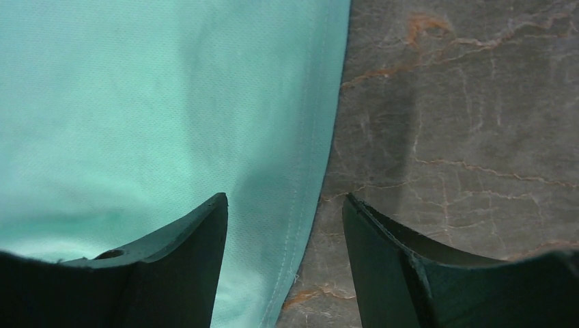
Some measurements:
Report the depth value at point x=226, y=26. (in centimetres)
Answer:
14.1 centimetres
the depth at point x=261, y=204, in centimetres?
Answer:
16.7 centimetres
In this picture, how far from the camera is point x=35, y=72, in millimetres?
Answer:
161 millimetres
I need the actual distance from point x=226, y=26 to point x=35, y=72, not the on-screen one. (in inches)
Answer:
4.4 inches
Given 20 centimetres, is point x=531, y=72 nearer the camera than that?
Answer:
Yes
